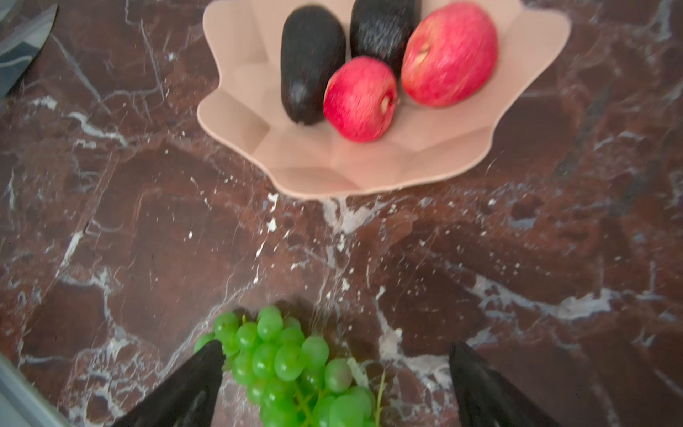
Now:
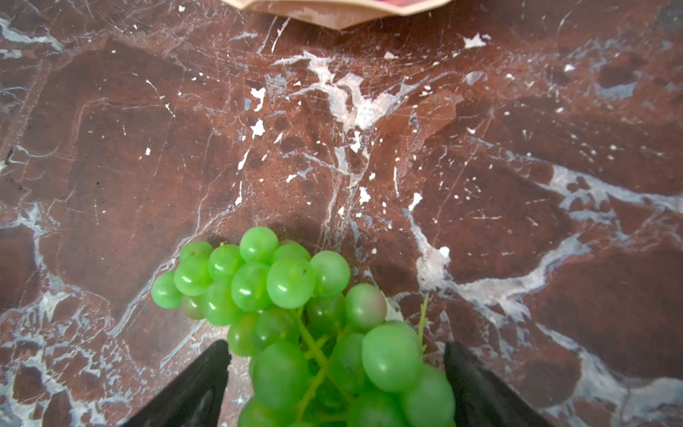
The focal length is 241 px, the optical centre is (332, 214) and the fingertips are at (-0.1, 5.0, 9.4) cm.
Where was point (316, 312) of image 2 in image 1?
[306, 377]
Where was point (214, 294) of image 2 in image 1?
[240, 363]
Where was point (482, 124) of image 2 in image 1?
[430, 238]
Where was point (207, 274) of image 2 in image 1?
[234, 344]
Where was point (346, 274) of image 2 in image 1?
[326, 354]
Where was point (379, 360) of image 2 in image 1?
[340, 422]
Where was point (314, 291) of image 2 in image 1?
[304, 368]
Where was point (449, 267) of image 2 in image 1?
[401, 344]
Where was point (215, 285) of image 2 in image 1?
[241, 356]
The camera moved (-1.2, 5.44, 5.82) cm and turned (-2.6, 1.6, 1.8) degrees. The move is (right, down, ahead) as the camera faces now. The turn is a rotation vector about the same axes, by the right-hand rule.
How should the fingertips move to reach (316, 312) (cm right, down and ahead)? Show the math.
In image 1: (306, 377)
Lens distortion: small, but non-square pixels can throw off triangulation
Depth by eye ≈ 9.8 cm
Right of the camera ≈ -0.6 cm
Down from the camera ≈ 3.7 cm
Offset = (right, down, depth) − fingertips = (-0.6, 3.7, 9.8) − (-0.1, 5.0, 9.4) = (-0.5, -1.3, 0.4) cm
Between the fingers? maybe
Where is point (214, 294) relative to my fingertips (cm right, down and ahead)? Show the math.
In image 1: (240, 363)
Lens distortion: small, but non-square pixels can throw off triangulation
Depth by eye ≈ 10.2 cm
Right of the camera ≈ -5.0 cm
Down from the camera ≈ 3.2 cm
Offset = (right, down, depth) − fingertips = (-5.0, 3.2, 10.2) − (-0.1, 5.0, 9.4) = (-4.9, -1.8, 0.8) cm
Between the fingers? no
